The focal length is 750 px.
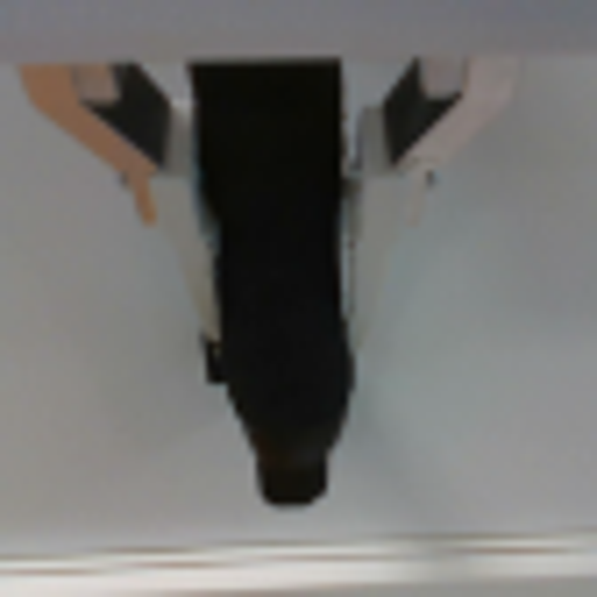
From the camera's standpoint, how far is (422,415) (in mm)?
277

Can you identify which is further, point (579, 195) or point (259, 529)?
point (259, 529)

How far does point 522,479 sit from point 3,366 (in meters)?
0.198

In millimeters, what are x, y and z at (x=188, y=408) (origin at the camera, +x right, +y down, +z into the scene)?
(-43, 40, 272)

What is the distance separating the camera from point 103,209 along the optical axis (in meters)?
0.232

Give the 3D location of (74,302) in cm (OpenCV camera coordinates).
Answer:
(-7.6, 0.1, 24.8)

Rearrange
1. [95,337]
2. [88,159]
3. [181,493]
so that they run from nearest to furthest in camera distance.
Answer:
[88,159] → [95,337] → [181,493]

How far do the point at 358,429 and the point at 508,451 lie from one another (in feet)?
0.193

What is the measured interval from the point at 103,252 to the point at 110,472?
0.308 feet

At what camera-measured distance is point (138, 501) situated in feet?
0.962

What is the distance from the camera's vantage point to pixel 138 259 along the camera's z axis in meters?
0.241

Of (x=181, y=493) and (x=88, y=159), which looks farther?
(x=181, y=493)

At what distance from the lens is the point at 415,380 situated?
10.58 inches

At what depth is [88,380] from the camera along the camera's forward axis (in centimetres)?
26.4

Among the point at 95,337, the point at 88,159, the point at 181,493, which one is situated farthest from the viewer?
the point at 181,493

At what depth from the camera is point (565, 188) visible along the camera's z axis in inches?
9.28

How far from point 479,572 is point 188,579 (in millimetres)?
118

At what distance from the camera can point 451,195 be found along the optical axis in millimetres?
235

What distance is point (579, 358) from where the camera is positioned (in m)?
0.267

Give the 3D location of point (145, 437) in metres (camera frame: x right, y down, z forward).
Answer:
(-0.059, 0.051, 0.277)

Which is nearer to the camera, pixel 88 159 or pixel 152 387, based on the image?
pixel 88 159

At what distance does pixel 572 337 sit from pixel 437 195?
75mm

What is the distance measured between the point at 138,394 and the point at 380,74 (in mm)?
138
